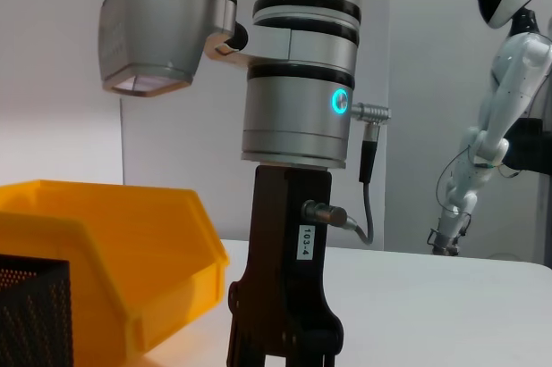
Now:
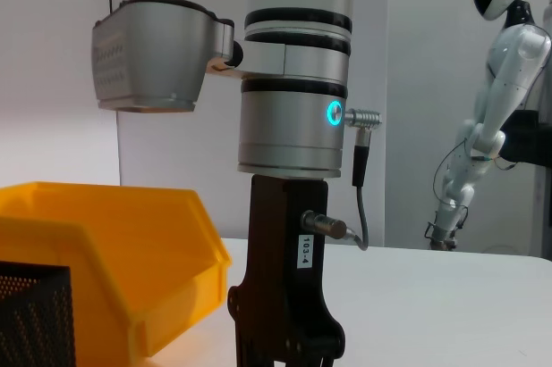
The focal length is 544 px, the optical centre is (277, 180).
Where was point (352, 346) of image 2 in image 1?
[350, 347]
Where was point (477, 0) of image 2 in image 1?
[482, 8]
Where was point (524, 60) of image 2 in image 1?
[529, 68]
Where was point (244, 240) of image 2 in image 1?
[244, 239]
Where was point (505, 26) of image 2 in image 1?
[510, 34]
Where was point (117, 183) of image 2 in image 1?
[120, 182]
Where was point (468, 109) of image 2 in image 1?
[471, 117]
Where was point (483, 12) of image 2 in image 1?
[488, 20]
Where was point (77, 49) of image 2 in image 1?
[83, 51]
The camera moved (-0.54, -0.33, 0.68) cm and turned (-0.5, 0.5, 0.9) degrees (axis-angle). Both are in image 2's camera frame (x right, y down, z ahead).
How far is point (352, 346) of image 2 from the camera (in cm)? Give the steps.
Same point in image 1: (350, 347)
Lens distortion: small
With the camera's turn undone = (350, 347) rotated by (0.5, -0.5, -0.9) degrees = (348, 341)
Shift in y = 341 - 346 = -5 px, too small to triangulate
Estimated depth ≈ 43.6 cm
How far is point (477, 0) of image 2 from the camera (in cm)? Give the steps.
Same point in image 1: (482, 8)
Lens distortion: small
With the camera's turn undone = (482, 8) rotated by (0.5, -0.5, -0.9) degrees = (474, 0)
Shift in x = 474 - 477 = -3 px, too small to triangulate
Estimated depth ≈ 183.2 cm
